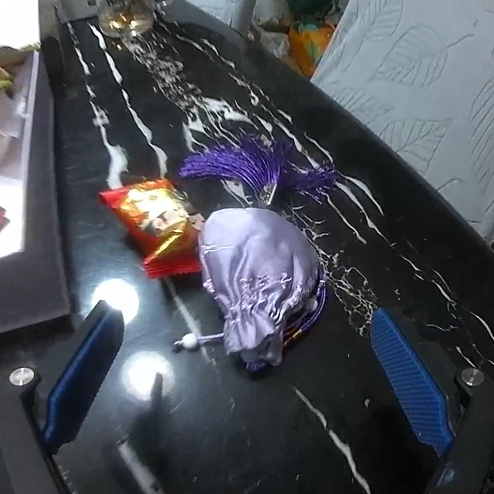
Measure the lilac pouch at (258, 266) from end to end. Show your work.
Real span ≈ 6.6 cm
Edge pixels: (239, 208), (284, 341)
Span in pixels = √((284 - 239)² + (341 - 208)²) = 140 px
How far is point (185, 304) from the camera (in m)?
0.173
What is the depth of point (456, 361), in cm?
15.7
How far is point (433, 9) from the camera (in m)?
0.394
